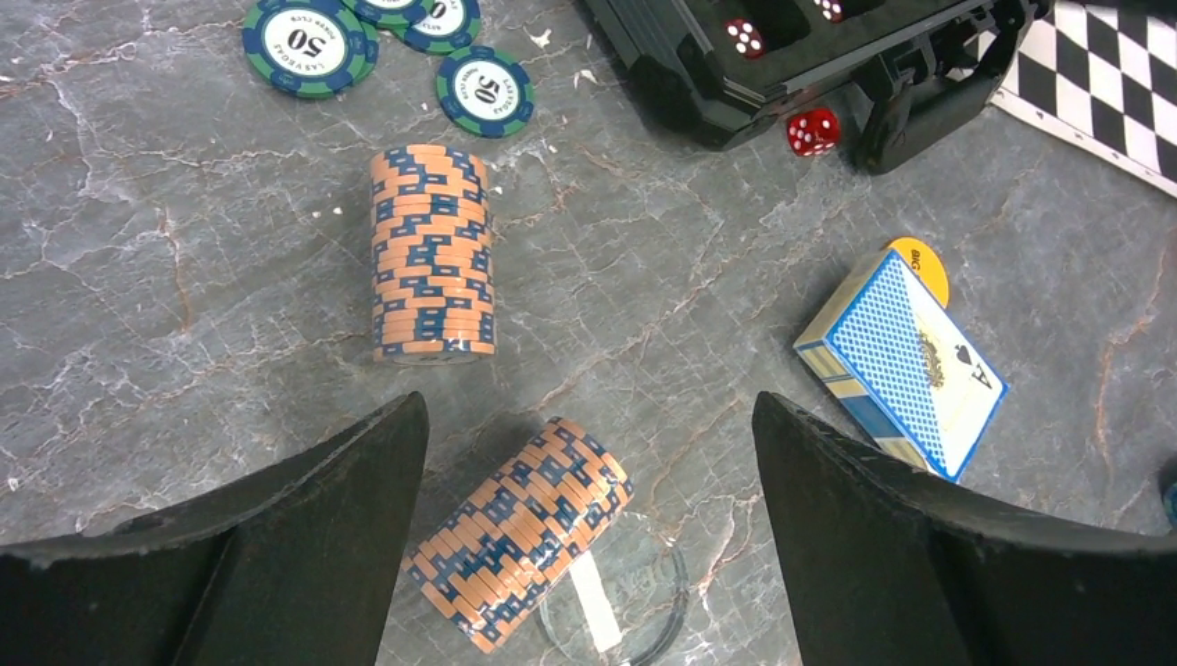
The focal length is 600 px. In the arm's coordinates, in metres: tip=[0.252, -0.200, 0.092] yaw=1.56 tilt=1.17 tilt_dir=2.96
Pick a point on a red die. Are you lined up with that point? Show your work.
Red die: pixel (815, 132)
Spot straight below the gripper: (527, 432)
Gap right in the image ≈ 0.140 m
Gap up in the image ≈ 0.148 m
Image right, in the arm's axes = (cos(yaw), sin(yaw)) = (cos(1.56), sin(1.56)) = (0.011, 1.000)
Image up, in the arm's axes = (-sin(yaw), cos(yaw)) = (-1.000, 0.011)
Move = gap right × image right + gap up × image up = 0.140 × (0.011, 1.000) + 0.148 × (-1.000, 0.011) = (-0.146, 0.142) m
New position = tip + move = (0.252, -0.200) + (-0.146, 0.142) = (0.106, -0.058) m
Distance to move = √((-0.146)² + 0.142²) = 0.204 m
Lined up (within 0.02 m)? 0.204 ≥ 0.02, so no
